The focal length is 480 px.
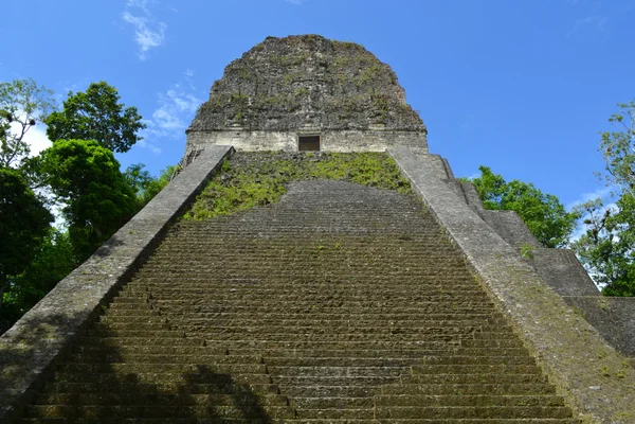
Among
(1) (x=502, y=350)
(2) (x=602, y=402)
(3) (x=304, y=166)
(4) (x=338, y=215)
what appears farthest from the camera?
(3) (x=304, y=166)

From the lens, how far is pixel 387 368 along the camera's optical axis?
15.6 ft

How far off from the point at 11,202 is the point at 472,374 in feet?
25.3

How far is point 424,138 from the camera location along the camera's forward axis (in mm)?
15516

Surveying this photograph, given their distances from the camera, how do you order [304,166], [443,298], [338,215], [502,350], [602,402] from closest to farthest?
[602,402] < [502,350] < [443,298] < [338,215] < [304,166]

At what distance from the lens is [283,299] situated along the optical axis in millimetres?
6035

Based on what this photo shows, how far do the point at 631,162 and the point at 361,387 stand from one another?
51.1 ft

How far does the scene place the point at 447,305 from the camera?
19.5ft

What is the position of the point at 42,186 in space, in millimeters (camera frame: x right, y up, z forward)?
(-5984, 565, 10461)

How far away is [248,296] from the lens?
6082 millimetres

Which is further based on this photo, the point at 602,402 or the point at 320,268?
the point at 320,268

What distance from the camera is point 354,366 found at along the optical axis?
4.79 meters

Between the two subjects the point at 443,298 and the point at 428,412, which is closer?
the point at 428,412

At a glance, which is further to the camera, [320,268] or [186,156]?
[186,156]

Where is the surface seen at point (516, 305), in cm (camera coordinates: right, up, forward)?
(234, -110, 564)

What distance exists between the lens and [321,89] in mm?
17438

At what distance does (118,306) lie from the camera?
227 inches

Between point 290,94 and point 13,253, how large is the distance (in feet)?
37.0

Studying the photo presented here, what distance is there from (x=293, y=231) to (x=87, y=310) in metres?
3.71

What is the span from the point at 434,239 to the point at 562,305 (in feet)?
8.70

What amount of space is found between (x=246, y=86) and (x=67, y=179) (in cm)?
771

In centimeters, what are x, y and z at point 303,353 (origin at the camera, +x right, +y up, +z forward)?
(-15, -146, 495)

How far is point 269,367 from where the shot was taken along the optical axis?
4.75m
